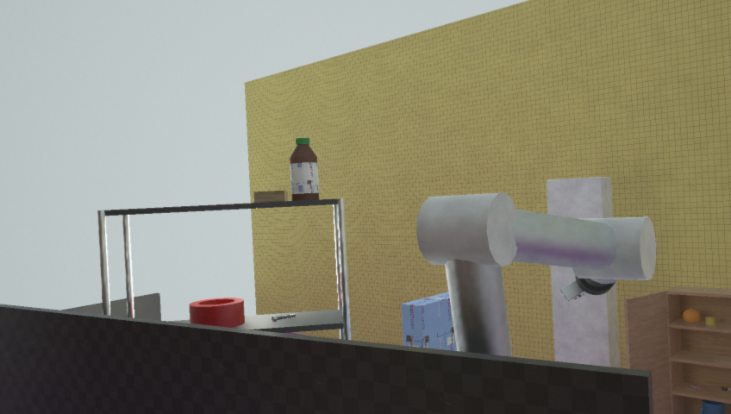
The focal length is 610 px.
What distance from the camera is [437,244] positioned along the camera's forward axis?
0.744 metres

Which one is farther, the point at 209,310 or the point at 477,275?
the point at 209,310

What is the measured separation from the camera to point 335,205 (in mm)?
1386

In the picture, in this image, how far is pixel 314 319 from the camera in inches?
50.60

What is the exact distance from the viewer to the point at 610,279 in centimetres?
92.0

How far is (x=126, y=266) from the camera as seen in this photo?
1338 mm

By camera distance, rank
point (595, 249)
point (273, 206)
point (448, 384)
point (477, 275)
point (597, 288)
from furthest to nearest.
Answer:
point (273, 206) → point (597, 288) → point (595, 249) → point (477, 275) → point (448, 384)

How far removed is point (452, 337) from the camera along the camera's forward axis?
1295 mm

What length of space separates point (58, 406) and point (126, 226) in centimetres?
39.2

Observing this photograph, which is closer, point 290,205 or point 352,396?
point 352,396

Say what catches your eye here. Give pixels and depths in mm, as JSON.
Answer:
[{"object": "block", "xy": [271, 196], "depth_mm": 1318}, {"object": "bottle", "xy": [303, 172], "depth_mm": 1276}]

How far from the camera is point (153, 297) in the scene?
220.8 cm

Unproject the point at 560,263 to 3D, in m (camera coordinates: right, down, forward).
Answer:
(0.264, 0.076, 0.818)

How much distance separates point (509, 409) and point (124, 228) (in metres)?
0.992

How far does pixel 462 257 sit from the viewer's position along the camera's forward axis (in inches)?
28.96

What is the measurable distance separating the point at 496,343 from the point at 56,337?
2.718 ft

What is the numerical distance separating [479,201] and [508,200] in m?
0.047

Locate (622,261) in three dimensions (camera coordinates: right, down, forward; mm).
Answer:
(357, 76, 841)
